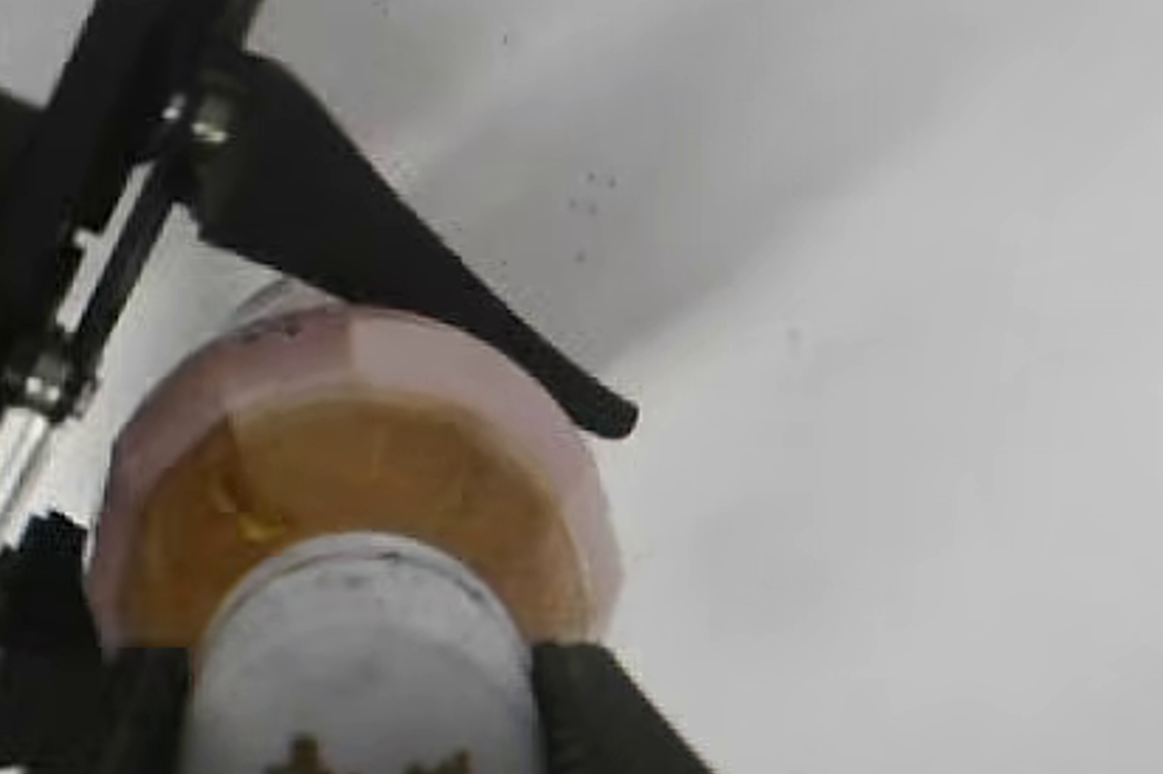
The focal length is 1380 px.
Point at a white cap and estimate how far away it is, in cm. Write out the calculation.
Position in the image: (361, 766)
Edge pixels: (181, 752), (542, 752)
Apparent span = 542 - 181 = 361 px
Actual span ≈ 2.6 cm
Distance from the camera = focal length · actual span / apparent span = 1380 · 2.6 / 361 = 9.9 cm
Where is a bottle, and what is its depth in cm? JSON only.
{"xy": [356, 510], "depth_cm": 13.6}
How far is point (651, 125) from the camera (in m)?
0.306
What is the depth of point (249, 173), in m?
0.174
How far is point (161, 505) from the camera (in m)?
0.144
